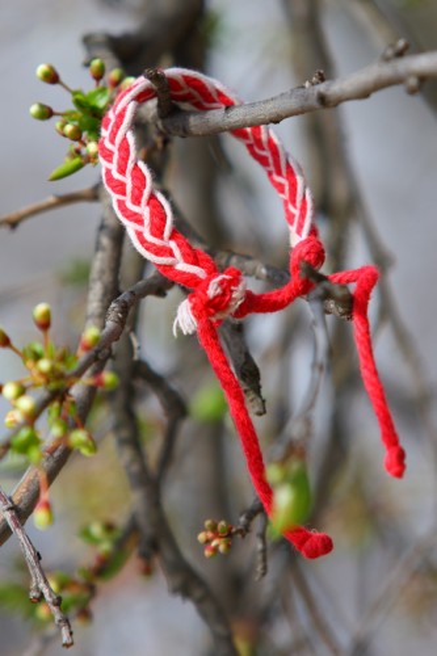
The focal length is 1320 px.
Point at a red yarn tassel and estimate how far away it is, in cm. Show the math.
Pixel: (252, 441)
Endpoints: (194, 310), (310, 556)
Size in the image = √((310 − 194)² + (556 − 310)²) = 272 px
True size ≈ 7.2 cm
Depth = focal length × true size ÷ size in the image = 1320 × 7.2 ÷ 272 = 34.9 cm
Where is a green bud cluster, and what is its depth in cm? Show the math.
Pixel: (80, 113)
Endpoints: (61, 179), (96, 58)
Size in the image = √((96 − 61)² + (179 − 58)²) = 126 px
True size ≈ 3.7 cm
Depth = focal length × true size ÷ size in the image = 1320 × 3.7 ÷ 126 = 38.8 cm
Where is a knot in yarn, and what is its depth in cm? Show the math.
Pixel: (211, 301)
Endpoints: (173, 328), (242, 277)
Size in the image = √((242 − 173)² + (328 − 277)²) = 86 px
True size ≈ 2.3 cm
Depth = focal length × true size ÷ size in the image = 1320 × 2.3 ÷ 86 = 35.3 cm
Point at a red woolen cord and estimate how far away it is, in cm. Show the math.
Pixel: (228, 285)
Endpoints: (138, 80), (331, 549)
Size in the image = √((331 − 138)² + (549 − 80)²) = 507 px
True size ≈ 13.7 cm
Depth = focal length × true size ÷ size in the image = 1320 × 13.7 ÷ 507 = 35.7 cm
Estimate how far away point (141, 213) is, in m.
0.359
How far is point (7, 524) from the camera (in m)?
0.343
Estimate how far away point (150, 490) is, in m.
0.470
